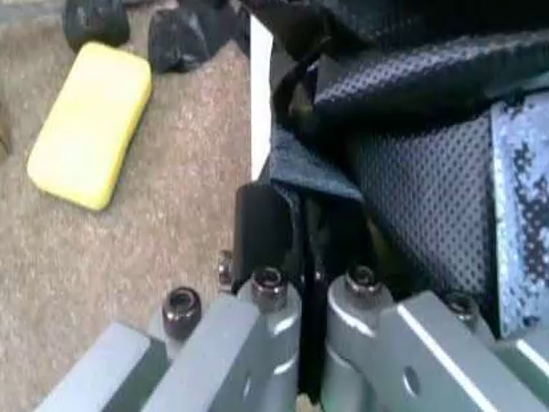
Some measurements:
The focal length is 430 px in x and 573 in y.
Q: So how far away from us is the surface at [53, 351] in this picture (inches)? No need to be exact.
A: 13 inches.
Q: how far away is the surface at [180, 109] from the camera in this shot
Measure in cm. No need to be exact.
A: 41 centimetres.
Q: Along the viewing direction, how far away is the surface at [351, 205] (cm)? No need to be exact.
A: 12 centimetres.
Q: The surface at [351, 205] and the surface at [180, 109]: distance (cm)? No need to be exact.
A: 32 centimetres.
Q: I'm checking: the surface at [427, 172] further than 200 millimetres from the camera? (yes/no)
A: No.
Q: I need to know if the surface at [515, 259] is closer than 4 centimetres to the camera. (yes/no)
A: No.
